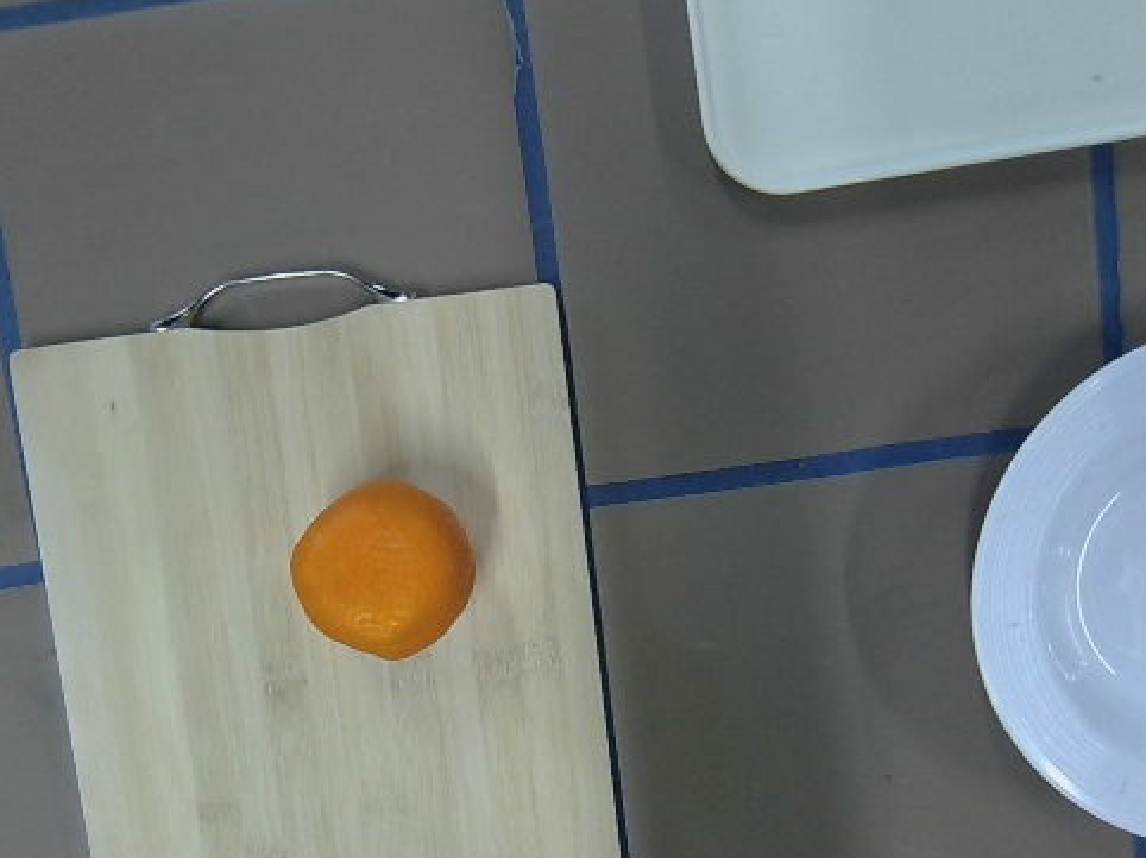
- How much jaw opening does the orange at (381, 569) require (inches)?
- ~2.7in.
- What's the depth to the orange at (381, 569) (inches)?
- ~16.9in.
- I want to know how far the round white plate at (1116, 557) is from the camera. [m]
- ~0.486m.
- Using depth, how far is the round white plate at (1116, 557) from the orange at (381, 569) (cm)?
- ~32.4cm.
